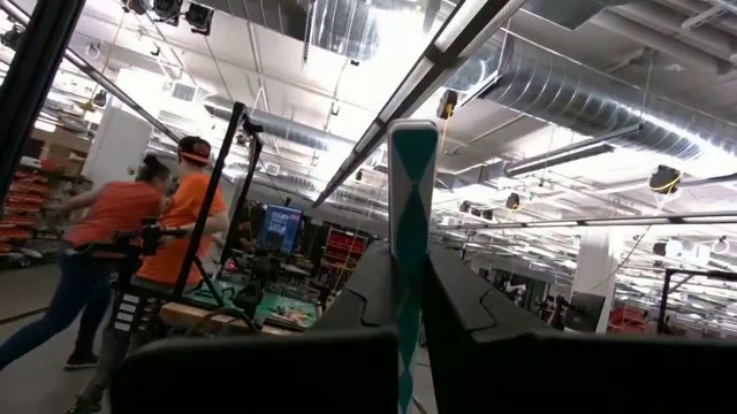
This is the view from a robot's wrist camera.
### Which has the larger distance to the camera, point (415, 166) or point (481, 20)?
point (481, 20)

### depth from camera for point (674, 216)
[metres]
4.2

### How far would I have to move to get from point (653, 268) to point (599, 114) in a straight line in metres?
2.9

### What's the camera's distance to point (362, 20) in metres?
2.5

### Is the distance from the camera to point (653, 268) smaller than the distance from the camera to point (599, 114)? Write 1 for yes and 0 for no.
0

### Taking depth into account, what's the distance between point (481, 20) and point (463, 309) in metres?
1.8

